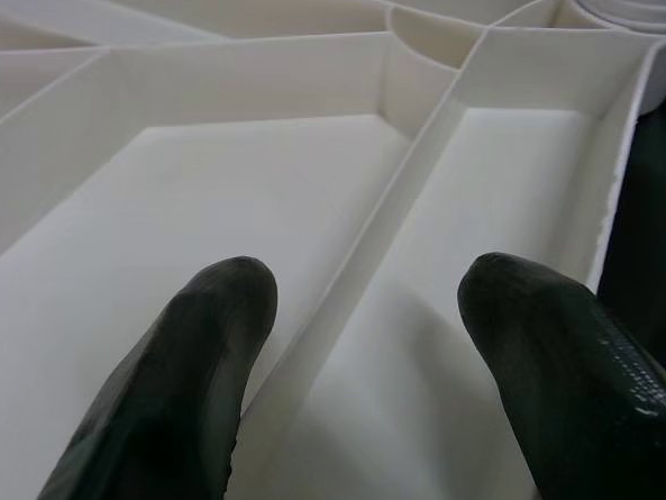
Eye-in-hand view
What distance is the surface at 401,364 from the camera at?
~120mm.
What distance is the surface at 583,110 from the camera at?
~181mm.
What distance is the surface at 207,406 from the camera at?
~63mm.
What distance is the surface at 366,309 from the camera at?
~133mm.
